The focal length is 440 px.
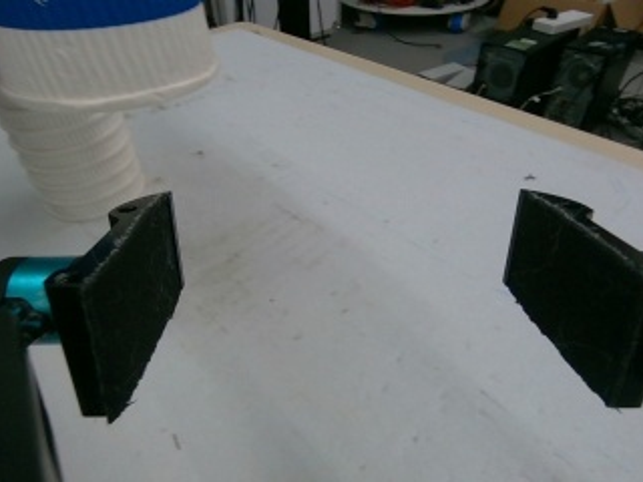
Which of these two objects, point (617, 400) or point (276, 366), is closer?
point (617, 400)

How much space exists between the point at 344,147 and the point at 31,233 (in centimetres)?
26.2

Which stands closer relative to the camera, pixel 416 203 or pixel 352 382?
pixel 352 382

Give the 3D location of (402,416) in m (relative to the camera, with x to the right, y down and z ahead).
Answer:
(0.038, 0.084, 0.208)

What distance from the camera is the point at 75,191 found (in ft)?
1.006

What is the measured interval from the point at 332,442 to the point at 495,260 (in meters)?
0.160

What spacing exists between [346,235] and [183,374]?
0.141m

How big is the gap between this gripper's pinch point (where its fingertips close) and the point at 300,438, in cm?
12.3

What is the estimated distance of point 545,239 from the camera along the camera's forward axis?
0.096 metres

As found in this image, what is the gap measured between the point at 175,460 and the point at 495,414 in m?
0.149

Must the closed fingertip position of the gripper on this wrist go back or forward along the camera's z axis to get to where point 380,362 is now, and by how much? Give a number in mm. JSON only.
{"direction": "forward", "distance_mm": 117}

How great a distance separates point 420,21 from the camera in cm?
308.2

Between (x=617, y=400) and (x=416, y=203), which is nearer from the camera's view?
(x=617, y=400)

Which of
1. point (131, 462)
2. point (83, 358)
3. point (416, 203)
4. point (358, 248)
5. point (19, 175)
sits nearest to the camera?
point (83, 358)

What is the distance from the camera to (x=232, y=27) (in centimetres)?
69.9

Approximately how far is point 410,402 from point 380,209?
153 mm

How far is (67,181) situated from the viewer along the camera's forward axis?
0.985 feet

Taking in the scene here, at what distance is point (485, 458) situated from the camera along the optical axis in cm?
19.3

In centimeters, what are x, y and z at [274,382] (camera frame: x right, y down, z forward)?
(-2.4, 7.2, 22.2)

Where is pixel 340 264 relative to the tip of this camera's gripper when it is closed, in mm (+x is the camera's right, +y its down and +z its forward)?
(7, 9, 173)

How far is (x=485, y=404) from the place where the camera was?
0.212 m

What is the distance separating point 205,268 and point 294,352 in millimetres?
89

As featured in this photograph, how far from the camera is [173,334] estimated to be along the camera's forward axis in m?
0.245

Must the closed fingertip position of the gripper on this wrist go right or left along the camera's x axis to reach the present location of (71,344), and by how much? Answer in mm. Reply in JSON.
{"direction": "left", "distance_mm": 46}

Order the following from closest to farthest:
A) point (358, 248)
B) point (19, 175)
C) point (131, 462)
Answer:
point (131, 462)
point (358, 248)
point (19, 175)

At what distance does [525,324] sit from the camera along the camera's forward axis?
0.247 meters

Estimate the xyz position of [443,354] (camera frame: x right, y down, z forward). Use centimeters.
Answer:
(6.4, 6.0, 23.4)
